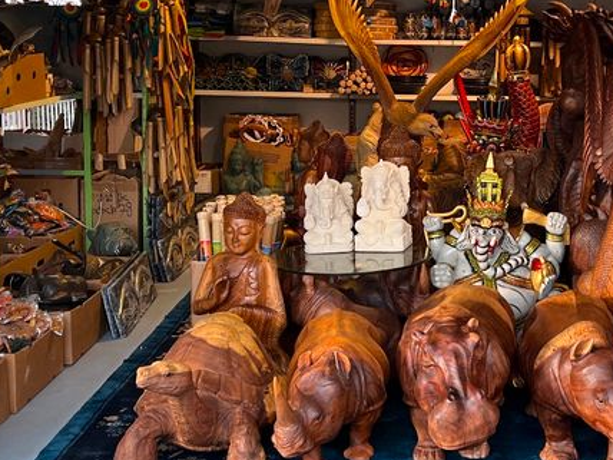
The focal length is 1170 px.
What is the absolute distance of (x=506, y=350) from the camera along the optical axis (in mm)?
4244

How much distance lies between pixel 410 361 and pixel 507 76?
406cm

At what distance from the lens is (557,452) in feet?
13.3

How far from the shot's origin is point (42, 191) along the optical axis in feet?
23.2

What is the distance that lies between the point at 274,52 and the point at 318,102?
1.92 ft

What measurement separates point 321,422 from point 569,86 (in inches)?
116

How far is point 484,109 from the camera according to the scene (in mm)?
7704

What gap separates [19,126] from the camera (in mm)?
6825

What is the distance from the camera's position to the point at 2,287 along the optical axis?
5.74 m

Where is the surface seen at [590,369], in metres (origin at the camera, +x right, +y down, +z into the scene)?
(0.94, 0.46, 3.79)

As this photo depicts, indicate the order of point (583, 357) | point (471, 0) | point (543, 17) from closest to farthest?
point (583, 357) → point (543, 17) → point (471, 0)

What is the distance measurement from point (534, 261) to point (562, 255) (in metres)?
0.18

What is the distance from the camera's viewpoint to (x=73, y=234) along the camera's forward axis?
267 inches

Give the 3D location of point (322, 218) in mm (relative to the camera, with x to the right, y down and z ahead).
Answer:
(76, -52, 5345)

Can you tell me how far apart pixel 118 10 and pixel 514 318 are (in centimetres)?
323

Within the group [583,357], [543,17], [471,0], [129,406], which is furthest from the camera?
[471,0]

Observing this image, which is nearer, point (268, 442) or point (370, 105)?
point (268, 442)

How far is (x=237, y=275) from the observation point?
4.79 m

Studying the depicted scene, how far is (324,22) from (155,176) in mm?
2606

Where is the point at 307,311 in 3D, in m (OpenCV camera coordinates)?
(0.00, 0.34, 4.88)

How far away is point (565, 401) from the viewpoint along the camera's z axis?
3.93m

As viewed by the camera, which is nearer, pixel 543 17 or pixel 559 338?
pixel 559 338

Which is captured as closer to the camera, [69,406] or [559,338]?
[559,338]
